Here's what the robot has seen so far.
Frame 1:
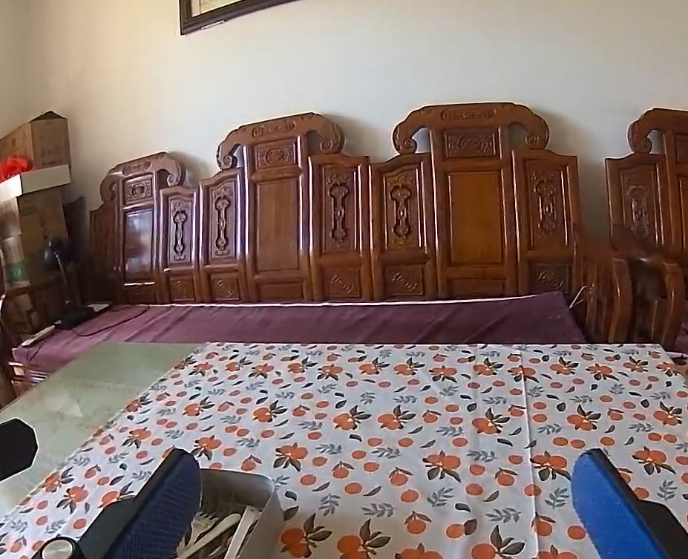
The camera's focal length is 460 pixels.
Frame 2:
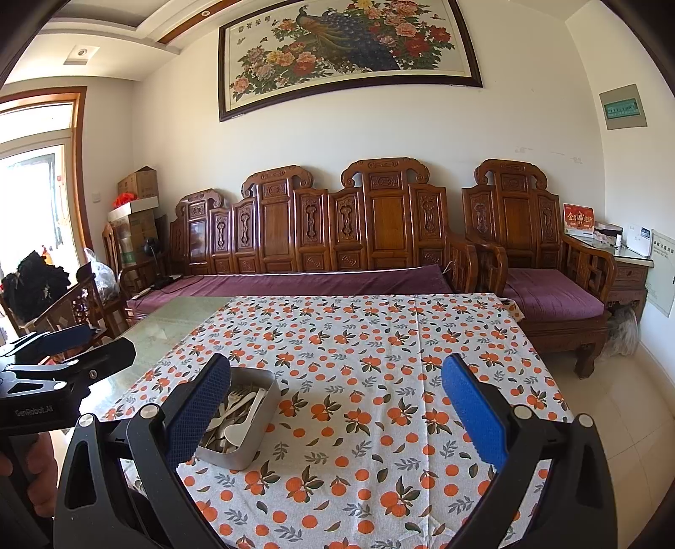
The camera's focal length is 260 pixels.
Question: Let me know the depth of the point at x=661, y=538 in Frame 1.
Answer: approximately 0.06 m

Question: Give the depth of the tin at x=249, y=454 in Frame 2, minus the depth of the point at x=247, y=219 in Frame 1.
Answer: -1.40 m

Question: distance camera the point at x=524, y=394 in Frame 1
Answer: approximately 0.66 m

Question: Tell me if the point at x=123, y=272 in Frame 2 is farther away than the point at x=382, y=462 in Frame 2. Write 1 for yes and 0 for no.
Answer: 1

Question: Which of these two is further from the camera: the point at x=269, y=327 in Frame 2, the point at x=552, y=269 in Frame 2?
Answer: the point at x=552, y=269 in Frame 2

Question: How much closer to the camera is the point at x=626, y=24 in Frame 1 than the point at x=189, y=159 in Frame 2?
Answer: 0.50 m

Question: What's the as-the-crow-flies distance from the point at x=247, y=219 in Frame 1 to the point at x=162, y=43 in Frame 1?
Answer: approximately 0.95 m

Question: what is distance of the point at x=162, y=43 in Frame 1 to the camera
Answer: approximately 1.74 m

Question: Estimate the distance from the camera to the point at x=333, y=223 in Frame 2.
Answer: approximately 1.54 m

